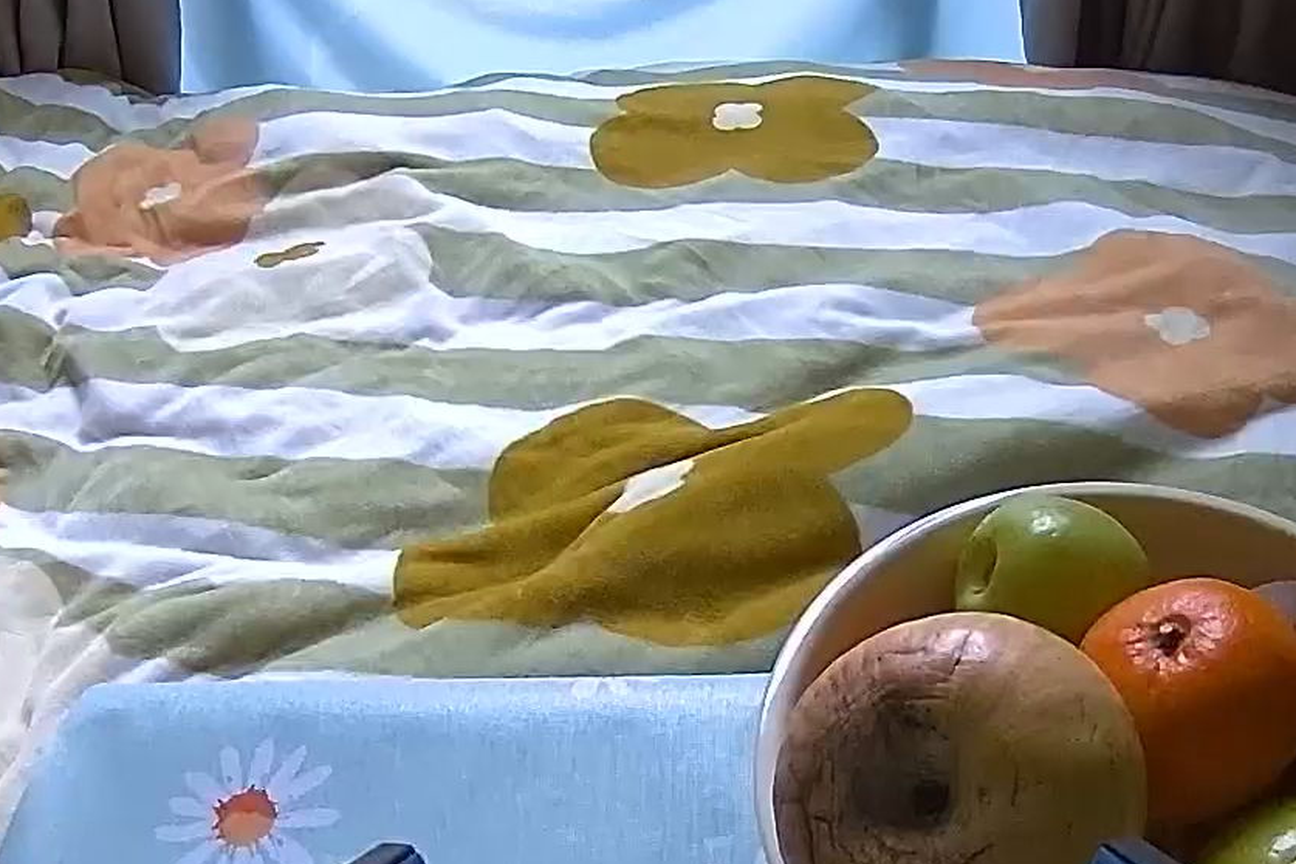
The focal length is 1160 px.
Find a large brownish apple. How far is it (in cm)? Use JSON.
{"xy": [960, 764], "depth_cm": 20.1}
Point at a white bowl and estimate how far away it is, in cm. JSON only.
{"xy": [1193, 533], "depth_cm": 31.9}
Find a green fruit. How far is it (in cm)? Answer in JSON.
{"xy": [1287, 853], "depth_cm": 21.2}
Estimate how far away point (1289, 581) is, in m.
0.29
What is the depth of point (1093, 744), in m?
0.20
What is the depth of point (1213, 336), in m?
0.76
